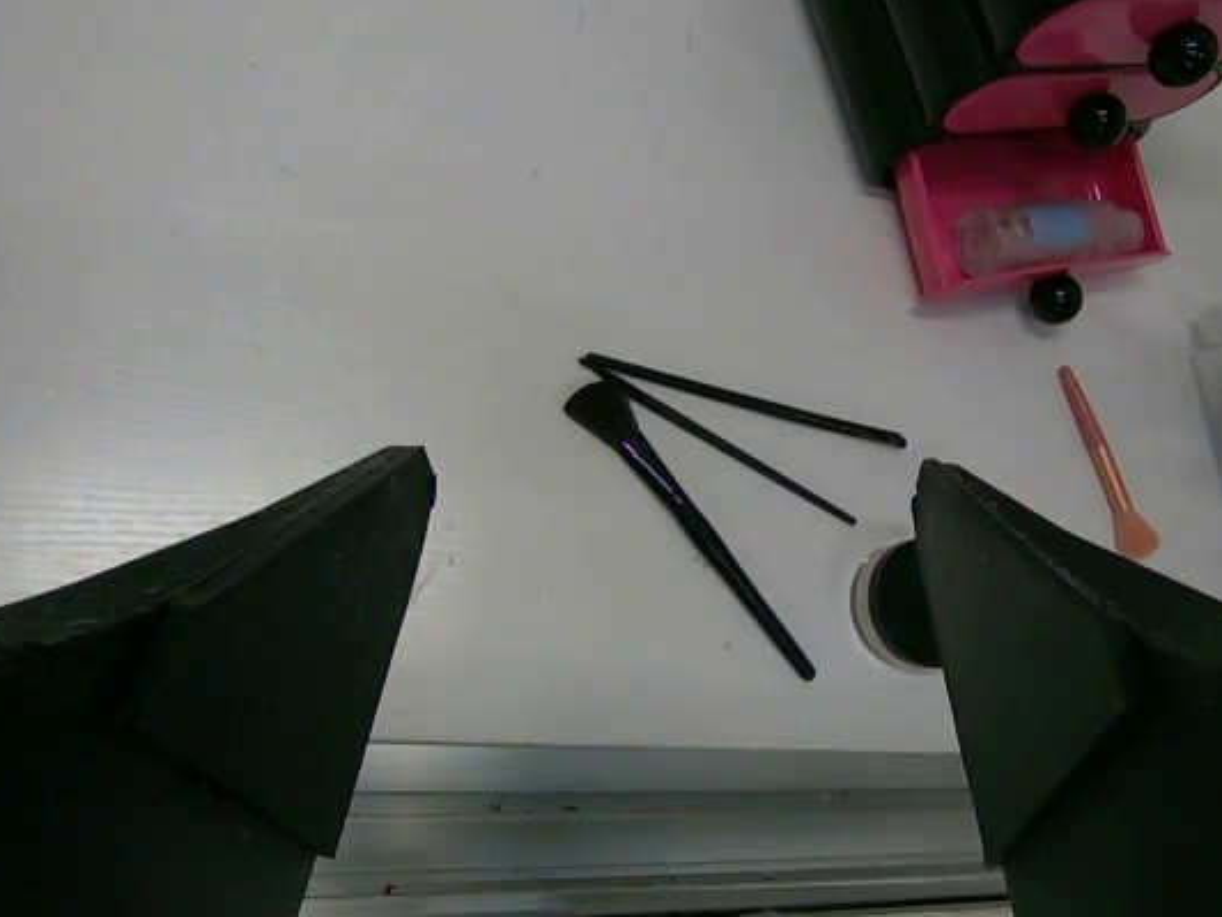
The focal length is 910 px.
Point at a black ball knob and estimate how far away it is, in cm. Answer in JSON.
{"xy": [1186, 54], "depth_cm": 41.4}
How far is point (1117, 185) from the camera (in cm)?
55.9
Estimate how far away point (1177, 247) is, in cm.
60.4
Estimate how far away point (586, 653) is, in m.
0.397
